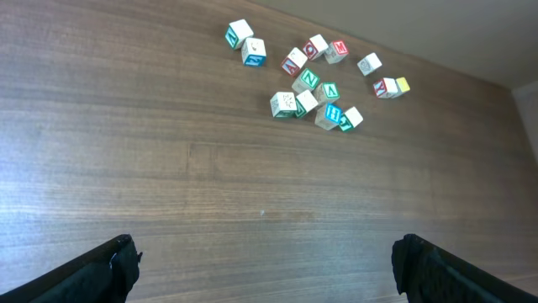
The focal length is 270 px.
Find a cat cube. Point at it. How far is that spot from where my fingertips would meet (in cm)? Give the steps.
Where the fingertips would meet: at (266, 248), depth ≈ 9.5 cm
Cat cube: at (253, 50), depth ≈ 42.2 cm
Forward = object depth − fingertip depth = 42.2 − 9.5 = 32.7 cm
Right of the fingertips ≈ -2.4 cm
Down from the fingertips ≈ -19.0 cm
Straight-line distance = √(forward² + right² + down²) = √(32.7² + (-2.4)² + (-19.0)²) = 37.9 cm
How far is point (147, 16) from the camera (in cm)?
39.6
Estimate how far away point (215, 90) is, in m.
0.407
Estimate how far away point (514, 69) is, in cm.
74.6
